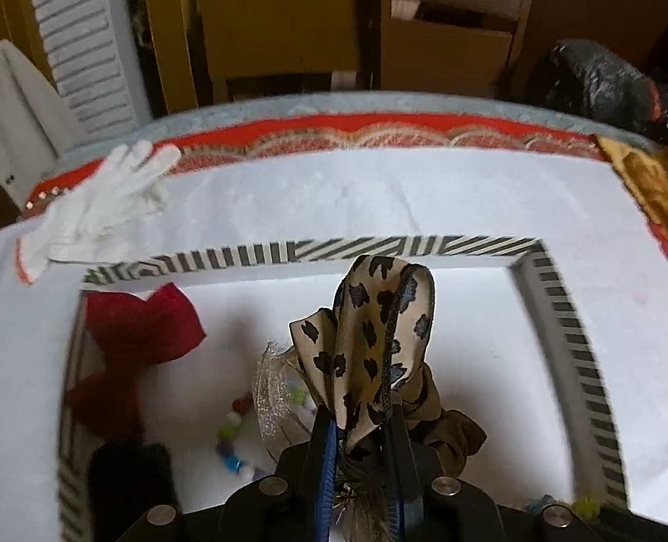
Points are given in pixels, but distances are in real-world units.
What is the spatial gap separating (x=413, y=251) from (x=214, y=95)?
727 millimetres

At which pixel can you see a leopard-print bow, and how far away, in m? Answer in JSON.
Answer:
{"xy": [373, 334], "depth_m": 0.106}

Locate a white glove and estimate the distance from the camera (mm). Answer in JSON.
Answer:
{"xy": [95, 215], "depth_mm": 281}

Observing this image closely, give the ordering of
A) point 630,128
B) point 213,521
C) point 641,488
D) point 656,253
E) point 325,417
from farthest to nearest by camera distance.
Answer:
point 630,128 > point 656,253 > point 641,488 > point 325,417 > point 213,521

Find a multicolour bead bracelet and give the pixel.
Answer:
(234,446)

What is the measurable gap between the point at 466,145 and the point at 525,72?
0.572 metres

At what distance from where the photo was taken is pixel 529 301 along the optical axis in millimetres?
250

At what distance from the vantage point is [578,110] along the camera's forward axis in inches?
23.20

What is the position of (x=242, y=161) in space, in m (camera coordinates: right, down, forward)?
(-0.088, -0.107, 0.333)

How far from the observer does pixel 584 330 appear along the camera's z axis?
198 mm

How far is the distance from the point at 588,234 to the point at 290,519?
14.86 inches

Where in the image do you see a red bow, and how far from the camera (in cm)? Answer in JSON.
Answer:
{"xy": [136, 334], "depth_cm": 20.2}

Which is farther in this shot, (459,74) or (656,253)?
(459,74)

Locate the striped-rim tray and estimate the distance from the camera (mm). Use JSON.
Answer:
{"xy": [557, 304], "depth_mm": 223}

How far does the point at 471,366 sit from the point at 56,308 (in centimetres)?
32.2

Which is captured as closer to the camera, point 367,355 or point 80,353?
point 367,355

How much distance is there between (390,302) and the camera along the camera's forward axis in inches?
4.21

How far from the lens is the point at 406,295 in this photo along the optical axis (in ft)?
0.342

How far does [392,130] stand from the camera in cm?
37.6

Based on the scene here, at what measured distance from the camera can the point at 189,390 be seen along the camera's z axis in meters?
0.203

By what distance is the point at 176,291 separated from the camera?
0.219m

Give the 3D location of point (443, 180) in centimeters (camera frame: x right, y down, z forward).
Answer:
(10.2, -8.8, 33.0)
